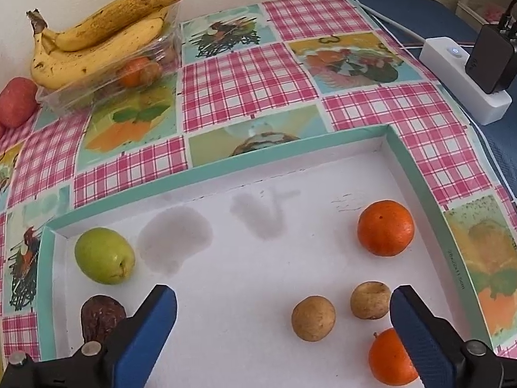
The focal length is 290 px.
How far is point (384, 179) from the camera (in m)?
0.210
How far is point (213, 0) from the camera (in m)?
0.337
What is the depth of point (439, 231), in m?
0.169
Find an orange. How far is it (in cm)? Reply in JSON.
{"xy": [385, 222], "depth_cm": 16.5}
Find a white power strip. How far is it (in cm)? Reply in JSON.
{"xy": [443, 56], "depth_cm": 24.5}
